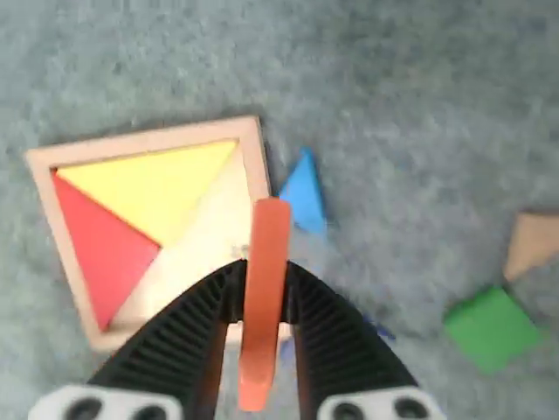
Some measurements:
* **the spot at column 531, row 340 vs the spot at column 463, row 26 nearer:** the spot at column 463, row 26
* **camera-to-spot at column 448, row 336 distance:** 219 mm
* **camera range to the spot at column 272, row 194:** 205 mm
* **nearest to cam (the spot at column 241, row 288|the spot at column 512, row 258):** the spot at column 241, row 288
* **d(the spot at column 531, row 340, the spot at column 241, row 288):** 172 mm
